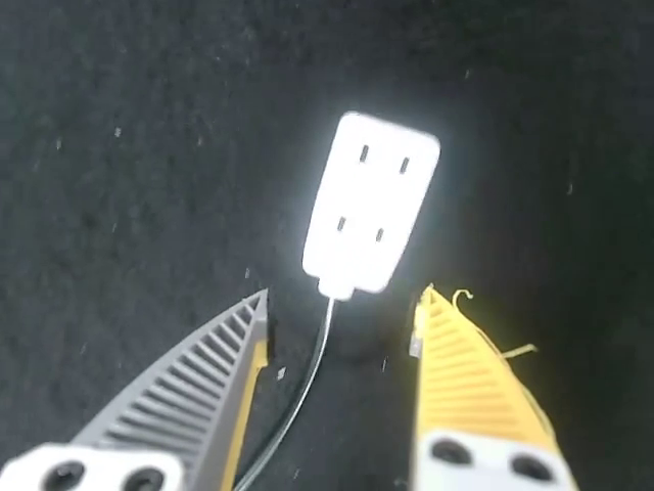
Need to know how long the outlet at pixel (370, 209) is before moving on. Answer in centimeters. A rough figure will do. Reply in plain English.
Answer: The true length of the outlet at pixel (370, 209), not its pixel size, is 6 centimetres.
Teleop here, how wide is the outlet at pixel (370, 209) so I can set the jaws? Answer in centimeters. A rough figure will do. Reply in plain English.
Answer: The outlet at pixel (370, 209) is approximately 3 centimetres in width.
